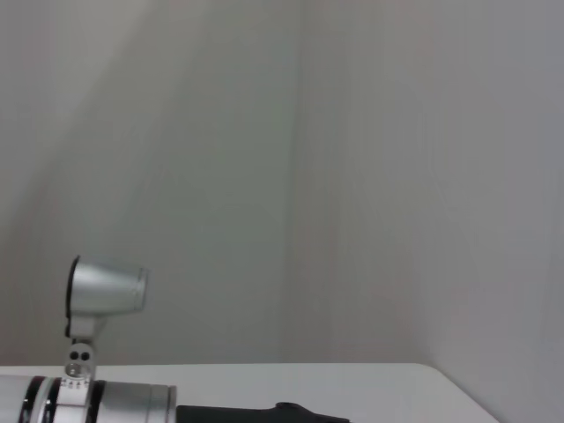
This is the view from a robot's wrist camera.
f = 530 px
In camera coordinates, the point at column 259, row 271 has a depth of 1088 millimeters.
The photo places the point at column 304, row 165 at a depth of 1126 millimeters.
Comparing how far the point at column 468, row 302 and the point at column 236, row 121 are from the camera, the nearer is the point at column 468, row 302.
